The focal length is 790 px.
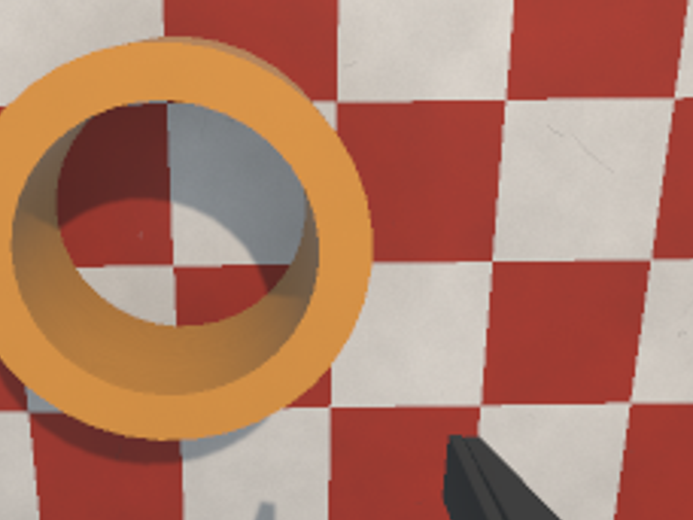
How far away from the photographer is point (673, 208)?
25.6 cm

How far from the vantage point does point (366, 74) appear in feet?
0.76

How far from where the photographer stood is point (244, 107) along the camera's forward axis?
18.3cm

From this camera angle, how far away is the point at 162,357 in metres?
0.22

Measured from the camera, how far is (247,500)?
0.884ft

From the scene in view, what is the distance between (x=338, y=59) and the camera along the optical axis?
0.23 meters

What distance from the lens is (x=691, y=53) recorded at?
0.24 metres

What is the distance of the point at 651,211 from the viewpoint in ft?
0.84
